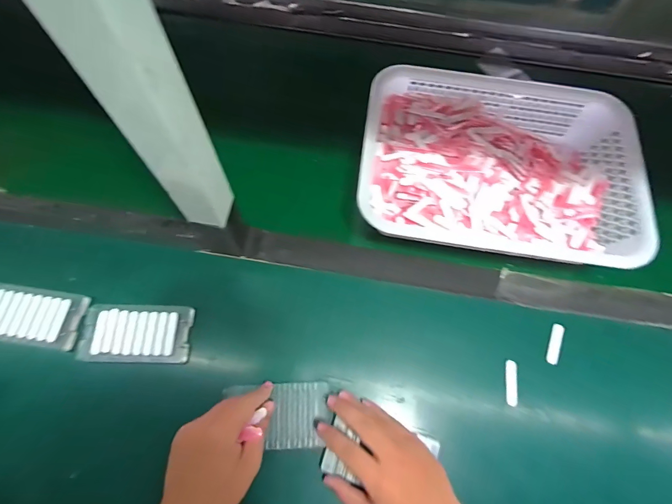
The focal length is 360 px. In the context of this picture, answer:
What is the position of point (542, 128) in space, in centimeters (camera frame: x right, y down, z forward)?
(32.1, -19.2, 55.9)

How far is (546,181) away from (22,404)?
0.739m

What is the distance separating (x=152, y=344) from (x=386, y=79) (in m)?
0.473

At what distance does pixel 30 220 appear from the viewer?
49.2 cm

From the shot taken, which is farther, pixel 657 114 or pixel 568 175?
pixel 657 114

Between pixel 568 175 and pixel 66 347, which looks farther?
pixel 568 175

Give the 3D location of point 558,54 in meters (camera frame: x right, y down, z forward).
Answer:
(0.394, -0.349, 0.636)

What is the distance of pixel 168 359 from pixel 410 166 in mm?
385

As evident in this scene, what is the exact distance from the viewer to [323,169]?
54.8 centimetres

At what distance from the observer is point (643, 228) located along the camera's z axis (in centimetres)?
43.8

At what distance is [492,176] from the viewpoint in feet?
1.560

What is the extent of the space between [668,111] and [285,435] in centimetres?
84.6

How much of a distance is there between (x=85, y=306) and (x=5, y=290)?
95 mm

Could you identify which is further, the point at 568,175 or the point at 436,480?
the point at 568,175

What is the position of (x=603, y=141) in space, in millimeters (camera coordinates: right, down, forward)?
(385, -159, 518)

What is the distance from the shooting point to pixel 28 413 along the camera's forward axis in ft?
1.434

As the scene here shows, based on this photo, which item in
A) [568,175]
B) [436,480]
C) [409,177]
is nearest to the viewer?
[436,480]

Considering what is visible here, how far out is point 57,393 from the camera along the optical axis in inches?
17.66

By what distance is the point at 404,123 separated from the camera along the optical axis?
1.676ft

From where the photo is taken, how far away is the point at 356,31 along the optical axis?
64.5 cm

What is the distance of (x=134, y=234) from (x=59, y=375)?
193 millimetres

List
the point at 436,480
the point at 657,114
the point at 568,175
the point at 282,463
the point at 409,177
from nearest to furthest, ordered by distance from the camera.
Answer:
the point at 436,480 → the point at 282,463 → the point at 409,177 → the point at 568,175 → the point at 657,114

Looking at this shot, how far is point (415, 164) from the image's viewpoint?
1.545 ft
